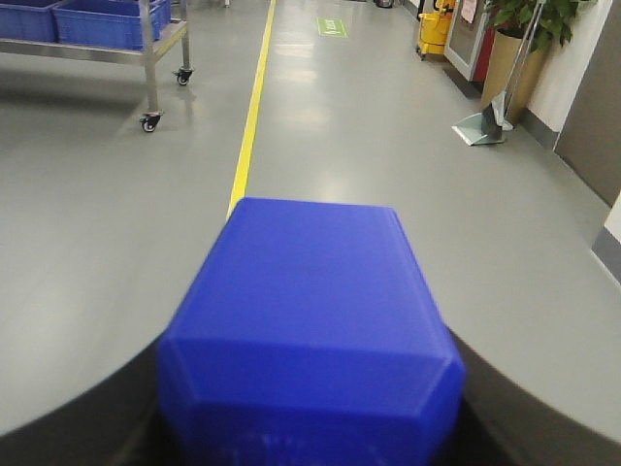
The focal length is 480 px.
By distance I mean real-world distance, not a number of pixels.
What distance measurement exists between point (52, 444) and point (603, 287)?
6.733 ft

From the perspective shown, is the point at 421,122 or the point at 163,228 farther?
the point at 421,122

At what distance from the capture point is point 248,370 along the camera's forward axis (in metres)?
0.07

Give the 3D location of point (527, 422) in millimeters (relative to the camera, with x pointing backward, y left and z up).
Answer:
(-75, -33, -32)

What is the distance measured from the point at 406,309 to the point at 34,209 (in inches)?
80.92

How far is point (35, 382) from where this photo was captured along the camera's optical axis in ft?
4.04

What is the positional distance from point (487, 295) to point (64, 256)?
1.45 m

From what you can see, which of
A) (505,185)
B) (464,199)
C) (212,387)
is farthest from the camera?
(505,185)

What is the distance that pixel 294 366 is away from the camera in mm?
74

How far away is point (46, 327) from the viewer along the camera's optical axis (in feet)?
4.53

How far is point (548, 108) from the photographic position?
276.4 cm

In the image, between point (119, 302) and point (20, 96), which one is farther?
point (20, 96)

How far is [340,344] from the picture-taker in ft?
0.25

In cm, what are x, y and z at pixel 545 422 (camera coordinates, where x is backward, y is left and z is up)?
(-7.5, -3.6, -3.2)

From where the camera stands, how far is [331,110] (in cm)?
296.3

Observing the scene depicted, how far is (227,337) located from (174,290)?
1551 mm

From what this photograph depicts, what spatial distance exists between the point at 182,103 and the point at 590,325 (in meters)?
2.31

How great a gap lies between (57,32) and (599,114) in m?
2.62

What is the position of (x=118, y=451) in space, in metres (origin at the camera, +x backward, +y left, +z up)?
(-0.067, 0.026, -0.032)

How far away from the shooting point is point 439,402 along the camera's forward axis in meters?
0.07

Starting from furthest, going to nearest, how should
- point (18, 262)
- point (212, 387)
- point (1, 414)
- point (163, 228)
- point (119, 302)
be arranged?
1. point (163, 228)
2. point (18, 262)
3. point (119, 302)
4. point (1, 414)
5. point (212, 387)

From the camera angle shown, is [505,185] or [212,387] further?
[505,185]

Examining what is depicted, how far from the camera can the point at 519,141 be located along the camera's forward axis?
2.83 metres
